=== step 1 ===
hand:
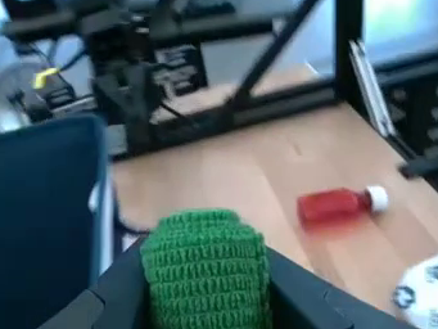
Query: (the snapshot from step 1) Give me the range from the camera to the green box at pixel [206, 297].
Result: Its depth is about 7.8cm.
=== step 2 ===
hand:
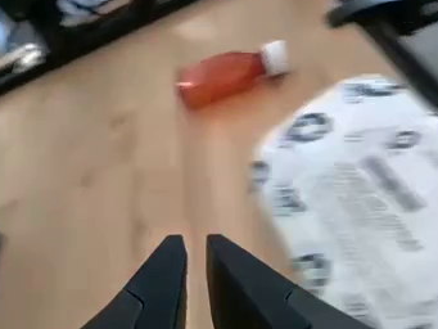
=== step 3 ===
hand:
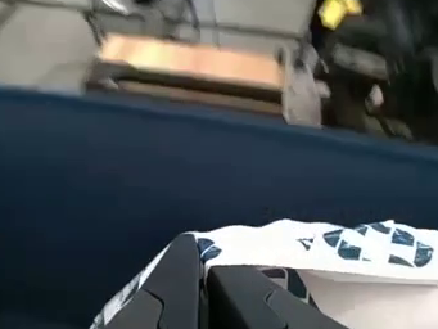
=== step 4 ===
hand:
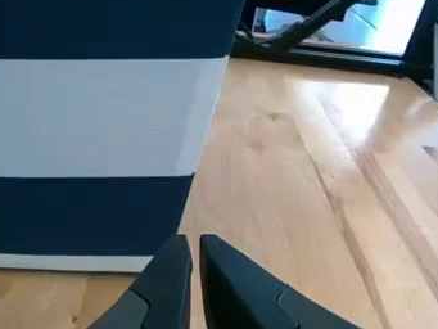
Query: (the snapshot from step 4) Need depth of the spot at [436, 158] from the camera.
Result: Looks like 49.4cm.
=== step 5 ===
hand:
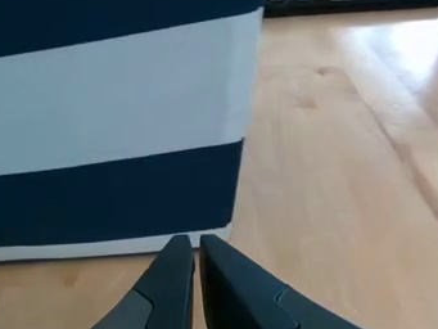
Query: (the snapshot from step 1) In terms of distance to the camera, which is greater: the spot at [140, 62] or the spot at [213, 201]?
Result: The spot at [213, 201] is the more distant one.
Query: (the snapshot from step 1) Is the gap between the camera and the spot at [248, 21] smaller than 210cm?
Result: yes
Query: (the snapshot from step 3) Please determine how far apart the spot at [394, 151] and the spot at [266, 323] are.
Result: About 19.7cm.
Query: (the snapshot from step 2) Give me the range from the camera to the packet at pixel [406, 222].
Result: Approximately 21.1cm.
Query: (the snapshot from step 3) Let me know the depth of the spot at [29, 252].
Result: 31.0cm from the camera.
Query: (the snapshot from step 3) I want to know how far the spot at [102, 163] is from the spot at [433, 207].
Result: About 19.3cm, straight-line.
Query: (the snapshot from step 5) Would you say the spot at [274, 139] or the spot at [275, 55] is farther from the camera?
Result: The farther one is the spot at [275, 55].
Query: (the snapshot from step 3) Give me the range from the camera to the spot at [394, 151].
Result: Somewhere near 23.8cm.
